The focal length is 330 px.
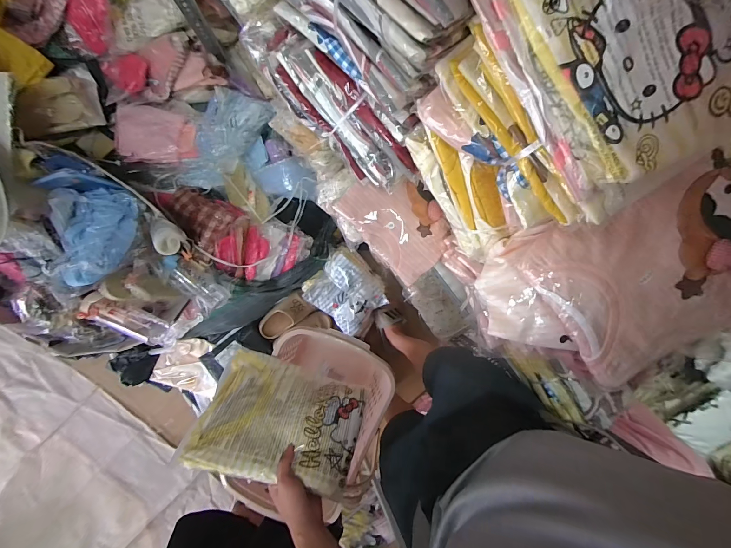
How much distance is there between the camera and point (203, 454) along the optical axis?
560 mm

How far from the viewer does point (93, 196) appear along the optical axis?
80.8 cm

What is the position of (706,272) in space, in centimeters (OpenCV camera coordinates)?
(40.0, -0.2, 38.6)

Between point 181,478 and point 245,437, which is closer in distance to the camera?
point 245,437

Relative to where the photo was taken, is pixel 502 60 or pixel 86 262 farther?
pixel 86 262

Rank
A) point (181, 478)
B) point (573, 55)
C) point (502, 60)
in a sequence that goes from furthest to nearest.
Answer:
point (181, 478), point (502, 60), point (573, 55)

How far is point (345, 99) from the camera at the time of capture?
1.454 feet

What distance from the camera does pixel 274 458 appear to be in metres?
0.569

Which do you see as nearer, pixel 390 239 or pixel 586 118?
pixel 586 118

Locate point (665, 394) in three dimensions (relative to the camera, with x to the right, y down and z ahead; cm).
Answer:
(122.1, 49.0, 134.0)

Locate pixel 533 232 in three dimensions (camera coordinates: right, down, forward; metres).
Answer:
(0.220, -0.055, 0.432)

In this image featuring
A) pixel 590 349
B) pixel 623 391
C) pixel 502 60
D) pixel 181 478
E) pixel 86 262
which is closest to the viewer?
pixel 502 60

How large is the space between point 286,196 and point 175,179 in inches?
13.54

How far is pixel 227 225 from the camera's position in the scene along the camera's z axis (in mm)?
1008

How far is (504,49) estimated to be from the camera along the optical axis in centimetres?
28.5

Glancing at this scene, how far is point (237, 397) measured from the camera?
622mm

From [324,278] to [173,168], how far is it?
59.0cm

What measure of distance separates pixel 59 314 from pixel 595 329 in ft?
3.584

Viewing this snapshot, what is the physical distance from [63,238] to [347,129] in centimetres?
79.2

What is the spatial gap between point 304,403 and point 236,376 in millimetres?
151

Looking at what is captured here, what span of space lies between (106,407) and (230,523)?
0.867m

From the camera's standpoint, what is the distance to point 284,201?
3.467 feet

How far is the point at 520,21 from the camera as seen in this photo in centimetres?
26.5
